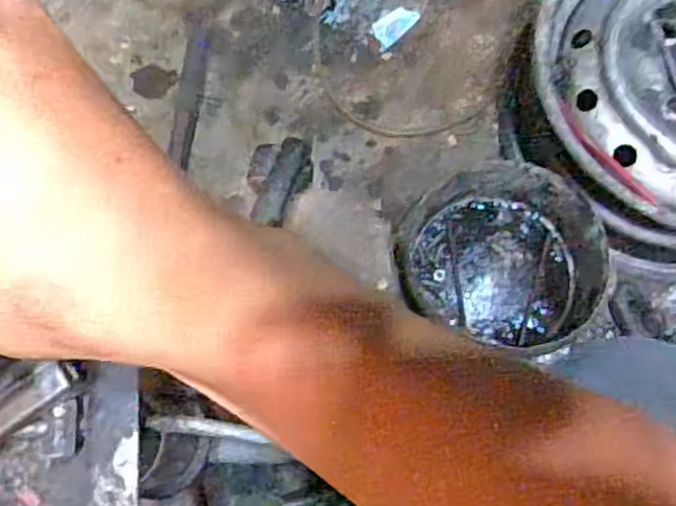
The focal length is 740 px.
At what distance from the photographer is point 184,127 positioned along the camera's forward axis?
0.810 meters

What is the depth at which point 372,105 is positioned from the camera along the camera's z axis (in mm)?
831

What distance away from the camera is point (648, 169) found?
668 millimetres

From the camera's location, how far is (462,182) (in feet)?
2.583

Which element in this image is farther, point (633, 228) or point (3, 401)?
point (633, 228)

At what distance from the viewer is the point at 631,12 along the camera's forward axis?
2.243ft

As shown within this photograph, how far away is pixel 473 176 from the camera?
0.787 metres

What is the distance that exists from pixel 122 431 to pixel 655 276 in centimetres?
58.4

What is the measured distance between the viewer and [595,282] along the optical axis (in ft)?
2.366

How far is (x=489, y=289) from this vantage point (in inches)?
29.86

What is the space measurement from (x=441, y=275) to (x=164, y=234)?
601 mm

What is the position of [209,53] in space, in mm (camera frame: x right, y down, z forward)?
(-143, -223, 834)

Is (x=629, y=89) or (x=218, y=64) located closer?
(x=629, y=89)

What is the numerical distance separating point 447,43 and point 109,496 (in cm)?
66.2

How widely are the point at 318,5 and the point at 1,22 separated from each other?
731mm

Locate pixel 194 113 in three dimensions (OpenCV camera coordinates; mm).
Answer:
(-157, -153, 815)

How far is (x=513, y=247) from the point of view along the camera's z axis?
765 millimetres

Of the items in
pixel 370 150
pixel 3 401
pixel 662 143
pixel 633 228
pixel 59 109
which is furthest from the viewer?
pixel 370 150

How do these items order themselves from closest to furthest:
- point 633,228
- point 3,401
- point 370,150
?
point 3,401 < point 633,228 < point 370,150

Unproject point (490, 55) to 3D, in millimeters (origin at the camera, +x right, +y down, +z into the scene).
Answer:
(172, -223, 834)

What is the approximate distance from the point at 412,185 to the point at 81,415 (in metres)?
0.524

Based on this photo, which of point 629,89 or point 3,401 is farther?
point 629,89

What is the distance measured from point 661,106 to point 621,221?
0.119 metres
